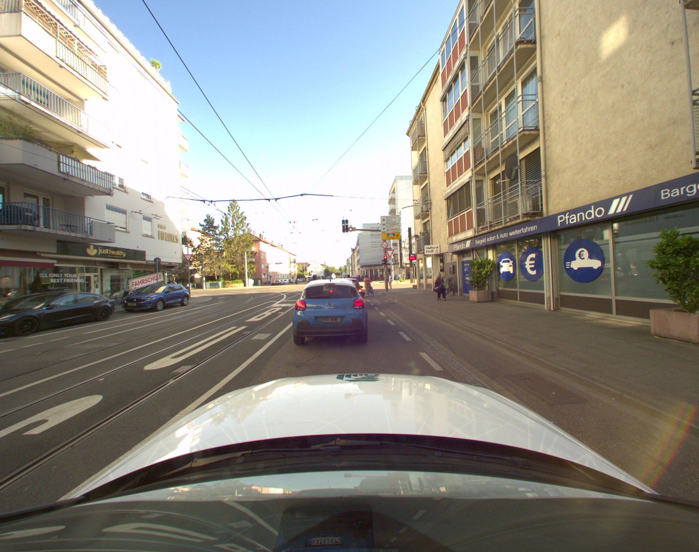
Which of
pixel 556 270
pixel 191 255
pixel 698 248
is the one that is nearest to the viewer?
pixel 698 248

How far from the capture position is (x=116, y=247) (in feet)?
56.6

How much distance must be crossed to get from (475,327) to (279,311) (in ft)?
27.3

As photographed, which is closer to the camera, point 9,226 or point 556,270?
point 556,270

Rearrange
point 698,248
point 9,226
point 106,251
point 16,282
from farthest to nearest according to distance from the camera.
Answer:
point 106,251 → point 16,282 → point 9,226 → point 698,248

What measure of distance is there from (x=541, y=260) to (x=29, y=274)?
22655mm

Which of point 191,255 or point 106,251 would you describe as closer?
point 106,251

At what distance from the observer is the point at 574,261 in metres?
7.51

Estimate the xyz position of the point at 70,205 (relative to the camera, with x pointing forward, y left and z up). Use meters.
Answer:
(15.24, 16.56, 3.99)

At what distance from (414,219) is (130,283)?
74.1 feet

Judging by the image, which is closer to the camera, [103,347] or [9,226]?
[103,347]

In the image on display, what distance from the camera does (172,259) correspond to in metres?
23.0

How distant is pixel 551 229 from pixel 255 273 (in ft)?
229

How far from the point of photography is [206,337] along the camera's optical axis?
6.98m

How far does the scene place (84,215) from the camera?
50.1ft

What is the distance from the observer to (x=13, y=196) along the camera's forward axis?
1284 cm

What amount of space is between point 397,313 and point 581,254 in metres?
6.01

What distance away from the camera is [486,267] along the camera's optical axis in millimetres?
11275

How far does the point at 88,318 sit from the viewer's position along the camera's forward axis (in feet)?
37.6

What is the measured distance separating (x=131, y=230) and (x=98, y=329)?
12.4 metres

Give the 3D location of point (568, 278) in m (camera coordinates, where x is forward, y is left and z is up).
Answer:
(7.89, -6.45, -0.10)

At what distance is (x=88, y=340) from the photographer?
7304 millimetres

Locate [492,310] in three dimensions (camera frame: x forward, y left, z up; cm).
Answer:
(885, -468, -122)
